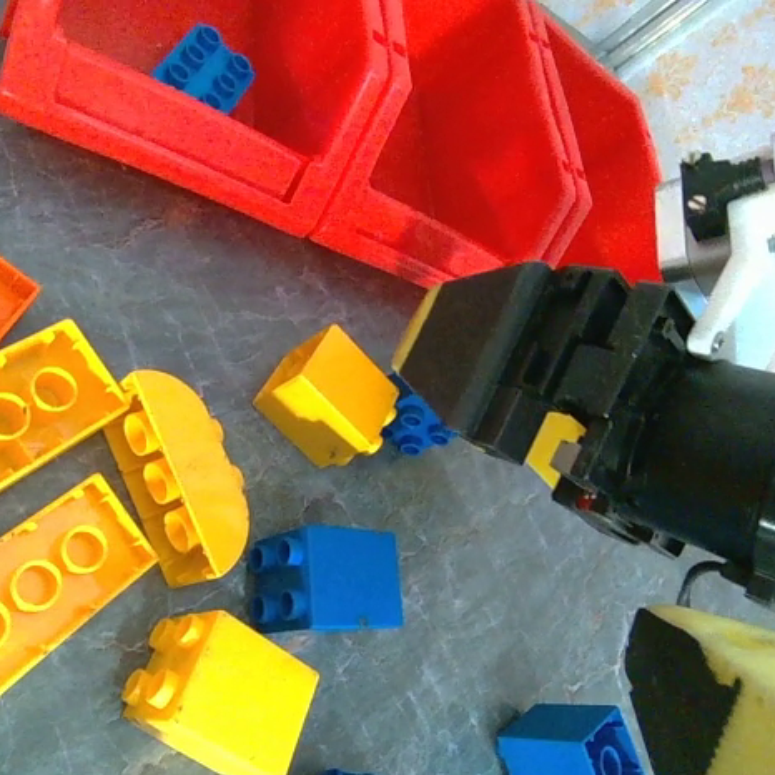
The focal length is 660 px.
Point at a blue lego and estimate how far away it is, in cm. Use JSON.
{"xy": [562, 749], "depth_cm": 24.1}
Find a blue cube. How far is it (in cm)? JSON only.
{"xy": [200, 67], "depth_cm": 26.1}
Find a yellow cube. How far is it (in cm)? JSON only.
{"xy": [220, 694], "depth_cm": 17.2}
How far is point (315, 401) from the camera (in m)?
0.234
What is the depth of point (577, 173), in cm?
31.3
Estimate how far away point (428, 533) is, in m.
0.285
